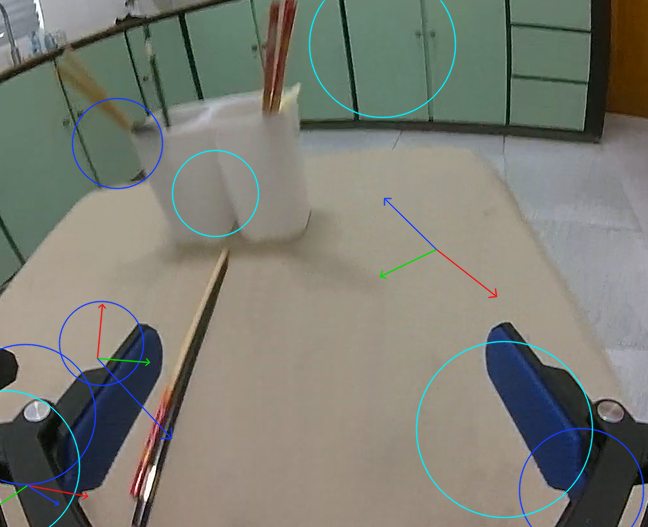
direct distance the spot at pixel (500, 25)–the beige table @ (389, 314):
62 inches
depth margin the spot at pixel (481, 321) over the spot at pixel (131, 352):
6 inches
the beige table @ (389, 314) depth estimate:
11 inches
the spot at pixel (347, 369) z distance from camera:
10 inches
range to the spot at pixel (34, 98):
45 inches
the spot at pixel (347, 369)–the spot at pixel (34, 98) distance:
63 inches
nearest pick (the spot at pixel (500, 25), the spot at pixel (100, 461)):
The spot at pixel (100, 461)
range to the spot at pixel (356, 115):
72 inches
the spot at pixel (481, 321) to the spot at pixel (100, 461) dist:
9 inches
